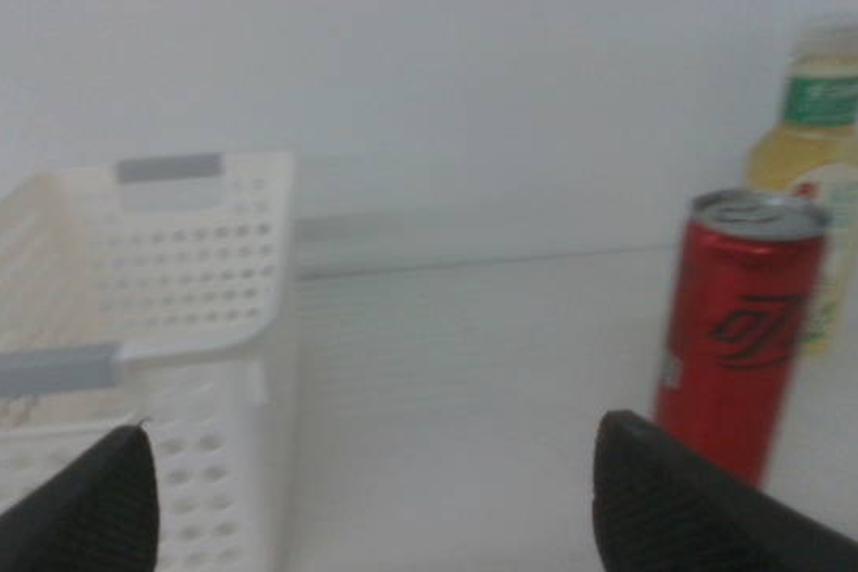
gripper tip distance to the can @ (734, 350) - 24.8 cm.
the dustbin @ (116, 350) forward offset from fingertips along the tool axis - 12.8 cm.
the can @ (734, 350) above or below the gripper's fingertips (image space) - Above.
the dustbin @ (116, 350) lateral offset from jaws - Left: 8.7 cm.
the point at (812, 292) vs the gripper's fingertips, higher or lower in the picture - Higher.
